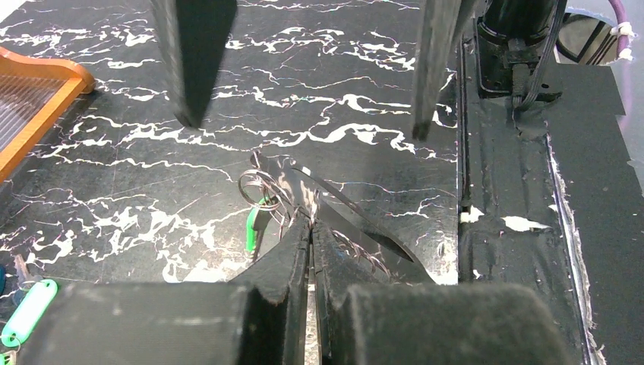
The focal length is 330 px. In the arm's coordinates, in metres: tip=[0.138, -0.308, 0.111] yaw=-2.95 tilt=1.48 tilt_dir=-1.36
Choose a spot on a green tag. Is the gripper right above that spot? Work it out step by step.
Green tag: at (29, 311)
Spot straight below the gripper: (329, 289)
Offset right in the image: about -0.227 m
Offset up in the image: about -0.011 m
Image right, in the arm's axes = (cos(yaw), sin(yaw)) = (cos(-2.95), sin(-2.95)) = (-0.982, -0.190)
Image up, in the arm's axes = (-sin(yaw), cos(yaw)) = (0.190, -0.982)
Move = offset right * image right + offset up * image up = -0.227 * (-0.982, -0.190) + (-0.011) * (0.190, -0.982) = (0.221, 0.054) m
New position = tip + move = (0.138, -0.308) + (0.221, 0.054) = (0.359, -0.254) m
Distance to move = sqrt(0.221^2 + 0.054^2) = 0.228 m
Lined up (within 0.02 m)? 0.228 >= 0.02, so no
